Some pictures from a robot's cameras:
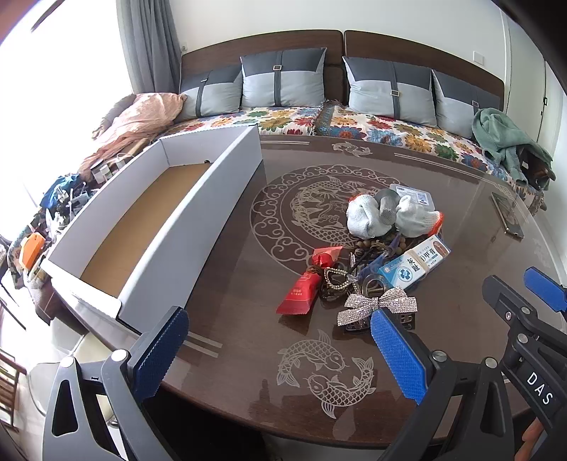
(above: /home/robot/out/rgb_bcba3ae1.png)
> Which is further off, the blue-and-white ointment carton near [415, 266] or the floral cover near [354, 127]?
The floral cover, I'd say.
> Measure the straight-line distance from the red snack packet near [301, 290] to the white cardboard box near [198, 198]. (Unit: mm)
About 189 millimetres, straight-line.
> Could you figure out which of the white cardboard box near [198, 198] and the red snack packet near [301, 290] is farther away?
The white cardboard box is deeper.
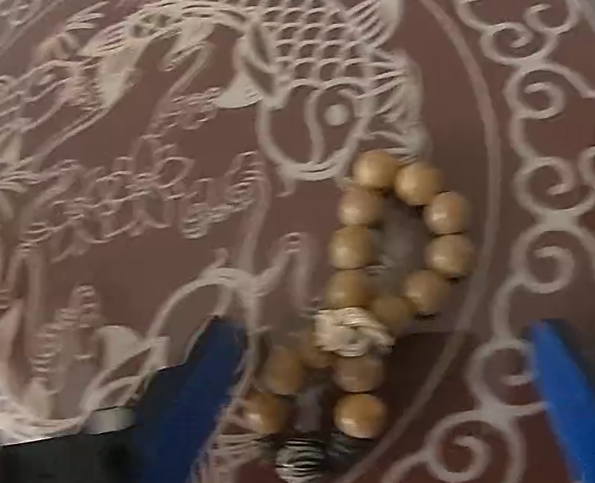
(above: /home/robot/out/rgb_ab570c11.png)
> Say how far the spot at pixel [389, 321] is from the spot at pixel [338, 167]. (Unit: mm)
Straight line: 51 millimetres.
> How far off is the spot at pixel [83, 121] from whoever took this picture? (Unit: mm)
The spot at pixel [83, 121] sits about 169 millimetres away.
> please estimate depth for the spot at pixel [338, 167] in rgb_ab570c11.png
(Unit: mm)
The camera is 143 millimetres from the spot at pixel [338, 167] in rgb_ab570c11.png.
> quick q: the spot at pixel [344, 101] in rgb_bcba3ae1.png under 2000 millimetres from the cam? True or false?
true
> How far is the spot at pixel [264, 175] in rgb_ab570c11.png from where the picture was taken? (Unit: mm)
It's about 147 millimetres away.
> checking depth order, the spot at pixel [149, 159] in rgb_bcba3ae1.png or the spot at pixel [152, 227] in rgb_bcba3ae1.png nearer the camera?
The spot at pixel [152, 227] in rgb_bcba3ae1.png, I think.
